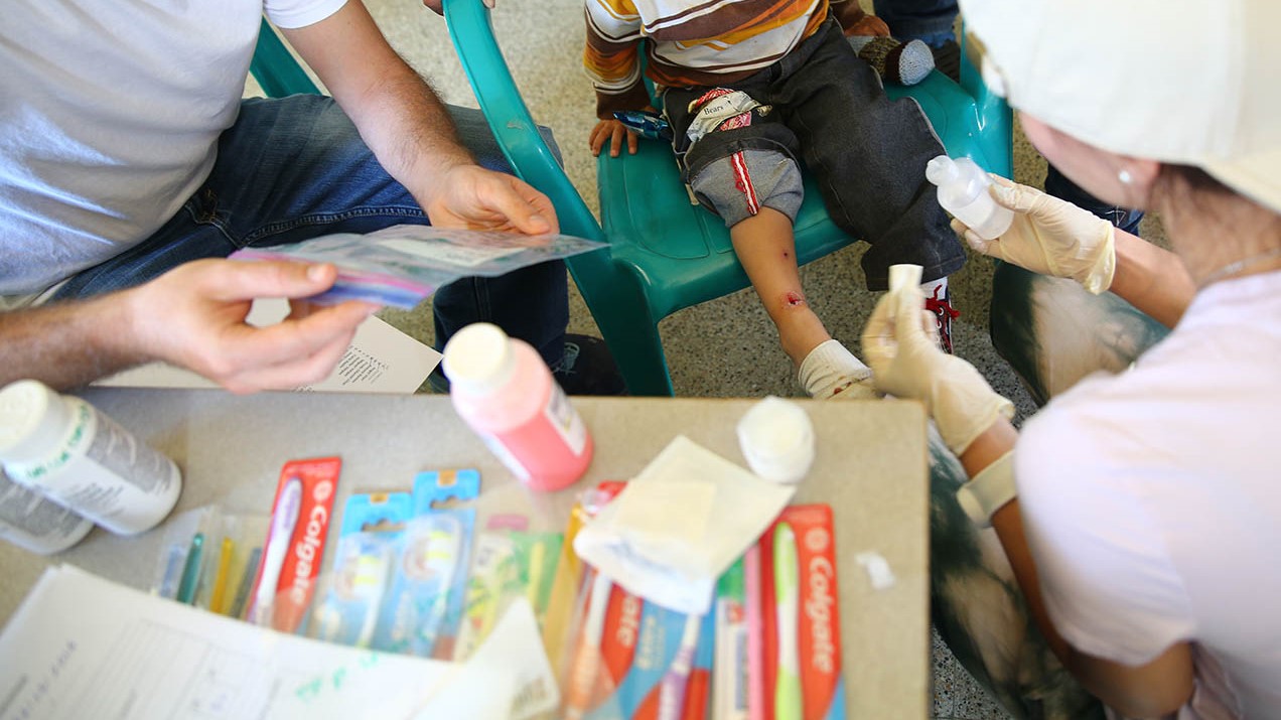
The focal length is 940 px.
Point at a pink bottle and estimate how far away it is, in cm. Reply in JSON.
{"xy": [517, 406], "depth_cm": 62.0}
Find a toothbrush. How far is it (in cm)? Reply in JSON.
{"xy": [277, 550], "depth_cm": 70.1}
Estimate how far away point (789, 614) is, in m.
0.63
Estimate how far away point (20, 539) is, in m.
0.71
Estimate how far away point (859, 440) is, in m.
0.69
